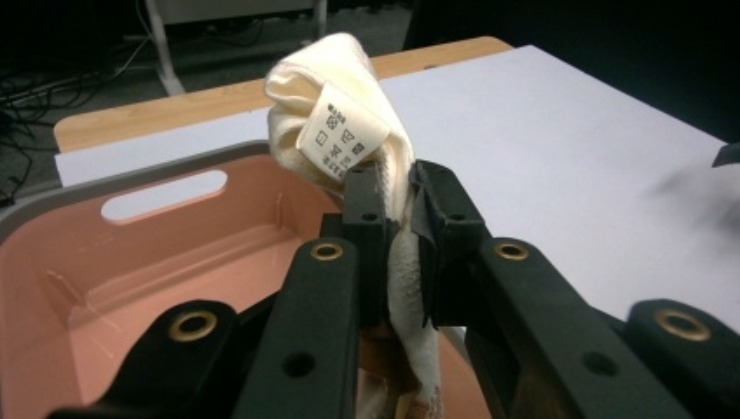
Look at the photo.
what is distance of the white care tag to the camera About 4.0 inches.
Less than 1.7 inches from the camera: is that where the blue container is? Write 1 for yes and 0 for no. I can't find the blue container in this picture.
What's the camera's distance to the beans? I can't see the beans here.
